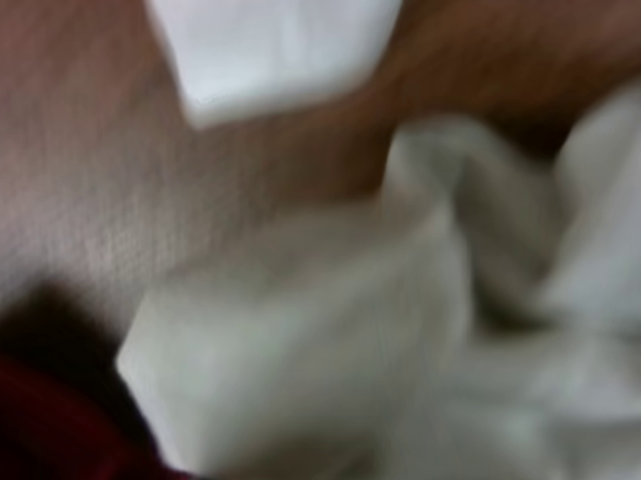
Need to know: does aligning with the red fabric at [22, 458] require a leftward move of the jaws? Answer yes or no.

yes

